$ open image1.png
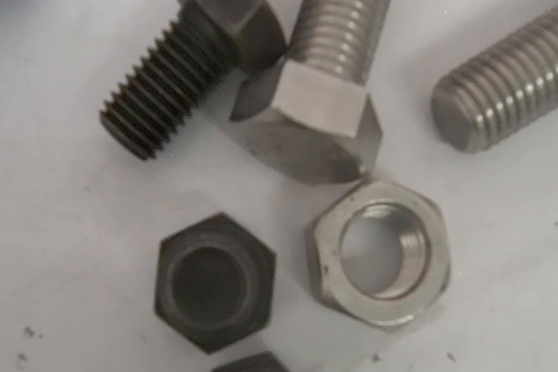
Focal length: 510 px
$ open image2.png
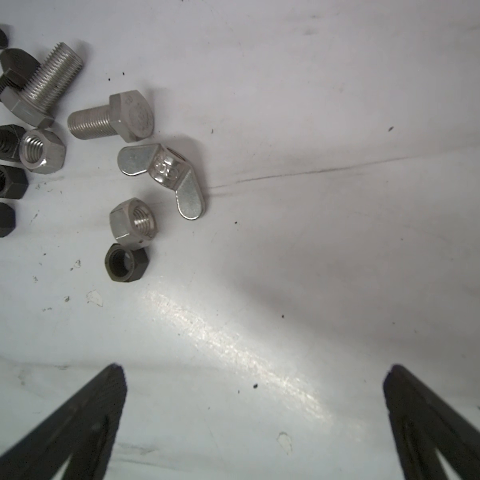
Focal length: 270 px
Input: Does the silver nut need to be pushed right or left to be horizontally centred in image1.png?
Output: left
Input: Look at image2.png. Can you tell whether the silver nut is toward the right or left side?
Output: left
